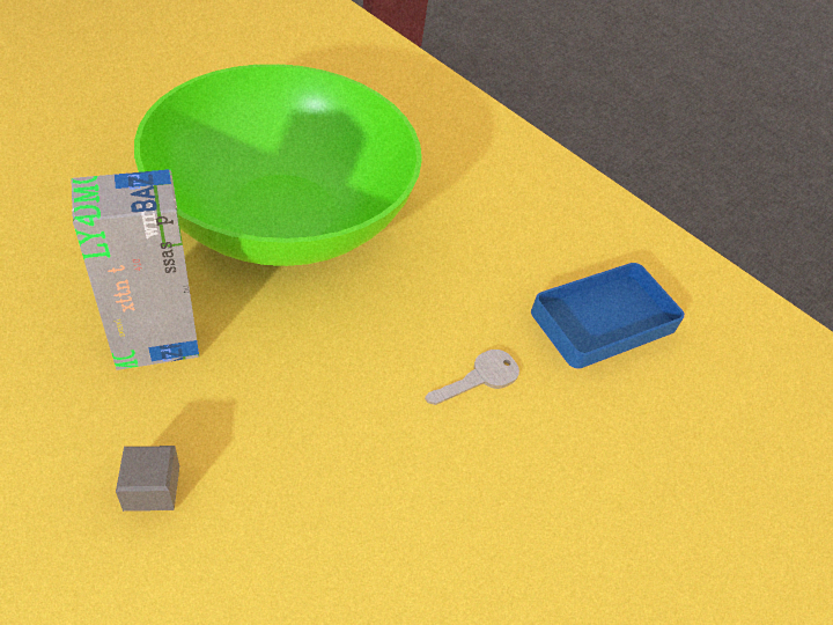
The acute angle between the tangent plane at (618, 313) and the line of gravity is 90°.
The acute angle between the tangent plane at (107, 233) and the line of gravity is 0°.
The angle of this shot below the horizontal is 49°.
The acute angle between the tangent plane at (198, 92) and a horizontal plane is 77°.
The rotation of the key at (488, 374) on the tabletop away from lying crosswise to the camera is 31°.
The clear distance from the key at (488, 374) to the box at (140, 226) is 115 millimeters.
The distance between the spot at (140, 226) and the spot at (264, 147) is 184 millimeters.
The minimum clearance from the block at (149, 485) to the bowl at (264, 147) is 102 millimeters.
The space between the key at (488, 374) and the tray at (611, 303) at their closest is 28 millimeters.
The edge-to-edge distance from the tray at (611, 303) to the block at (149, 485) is 203 millimeters.
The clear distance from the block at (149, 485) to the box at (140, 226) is 55 millimeters.
